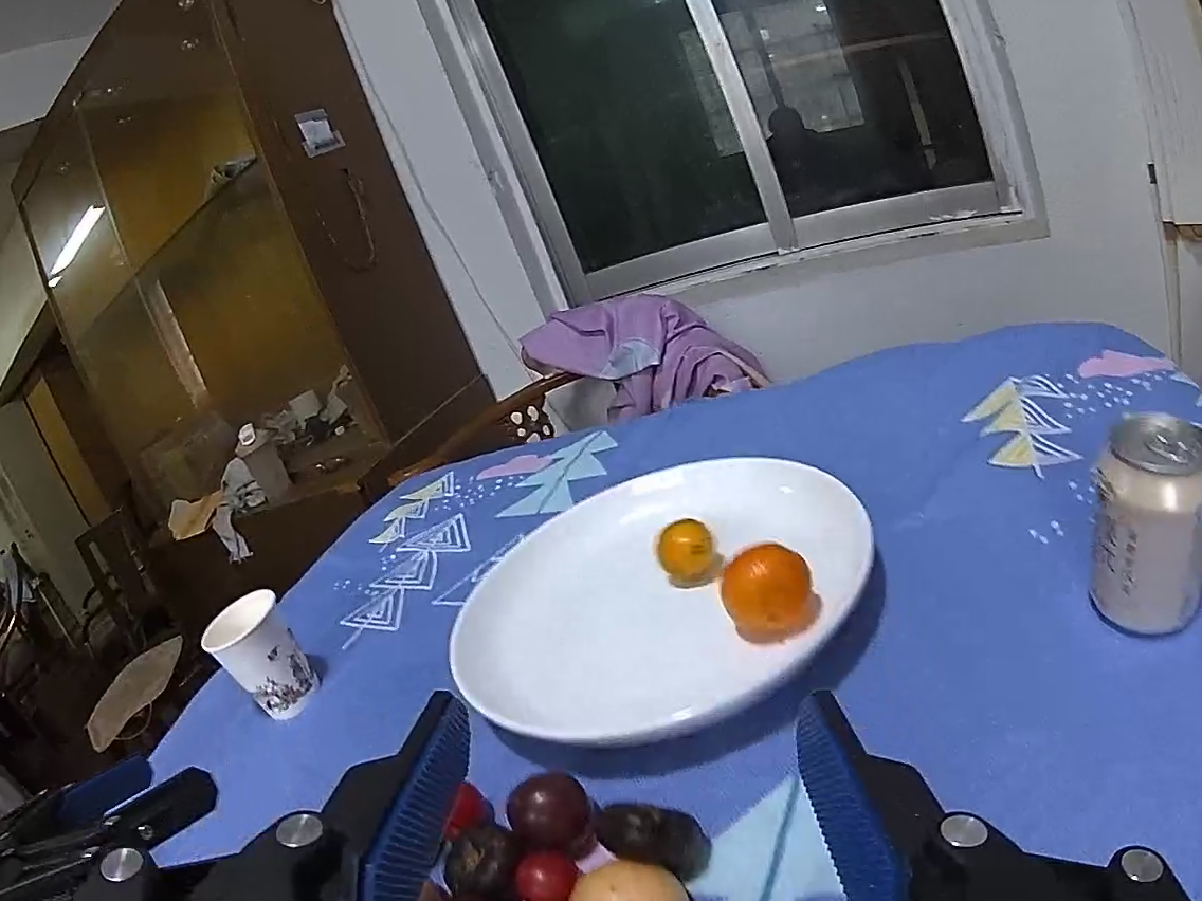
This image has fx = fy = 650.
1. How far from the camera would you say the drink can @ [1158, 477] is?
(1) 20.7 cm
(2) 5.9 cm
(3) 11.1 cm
(1) 20.7 cm
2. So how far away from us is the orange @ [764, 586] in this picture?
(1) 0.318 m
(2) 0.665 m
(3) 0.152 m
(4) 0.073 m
(1) 0.318 m
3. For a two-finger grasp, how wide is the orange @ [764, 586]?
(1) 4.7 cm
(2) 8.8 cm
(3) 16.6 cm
(1) 4.7 cm
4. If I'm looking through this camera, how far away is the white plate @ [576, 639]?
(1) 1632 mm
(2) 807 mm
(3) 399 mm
(3) 399 mm
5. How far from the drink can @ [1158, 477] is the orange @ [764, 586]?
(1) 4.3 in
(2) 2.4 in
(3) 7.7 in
(3) 7.7 in
